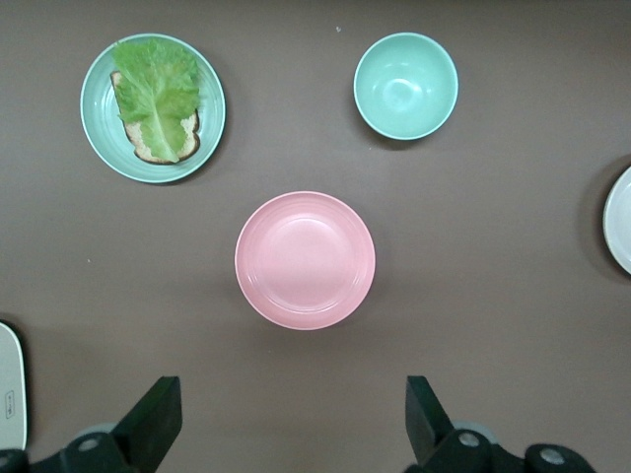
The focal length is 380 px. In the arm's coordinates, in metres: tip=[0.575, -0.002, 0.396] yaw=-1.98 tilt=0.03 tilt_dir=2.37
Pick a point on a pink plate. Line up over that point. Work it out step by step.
Pink plate: at (306, 250)
Going straight down, the gripper lands at: (315, 251)
Gap right in the image ≈ -0.013 m
Gap up in the image ≈ 0.001 m
Image right, in the arm's axes = (cos(yaw), sin(yaw)) = (cos(-1.98), sin(-1.98)) = (-0.398, -0.917)
Image up, in the arm's axes = (-sin(yaw), cos(yaw)) = (0.917, -0.398)
Move = gap right · image right + gap up · image up = -0.013 · (-0.398, -0.917) + 0.001 · (0.917, -0.398) = (0.006, 0.012) m
Goal = tip + move = (0.575, -0.002) + (0.006, 0.012) = (0.581, 0.010) m
Distance to move = √(0.006² + 0.012²) = 0.013 m
Lined up before the move (within 0.02 m)? 0.013 < 0.02, so yes
